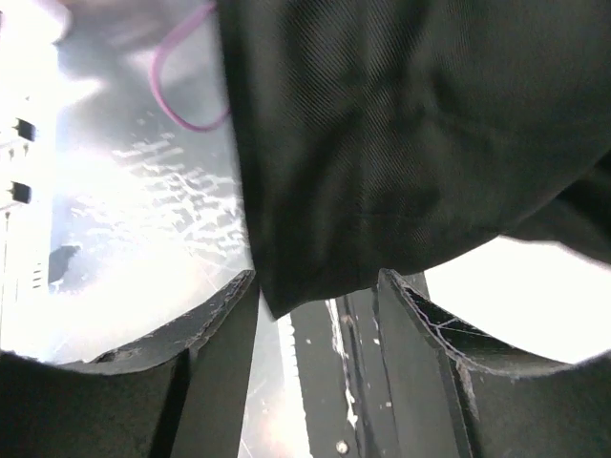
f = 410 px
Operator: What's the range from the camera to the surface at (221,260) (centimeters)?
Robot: I'd estimate 50.7 centimeters.
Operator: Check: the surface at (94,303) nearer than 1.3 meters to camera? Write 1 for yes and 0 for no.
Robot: 1
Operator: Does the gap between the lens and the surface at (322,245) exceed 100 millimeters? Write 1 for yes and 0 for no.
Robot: 1
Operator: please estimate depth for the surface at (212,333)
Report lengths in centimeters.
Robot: Looks like 8.9 centimeters.
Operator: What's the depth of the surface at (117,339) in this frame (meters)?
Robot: It's about 0.529 meters away.
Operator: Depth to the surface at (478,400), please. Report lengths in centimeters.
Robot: Around 5.4 centimeters.
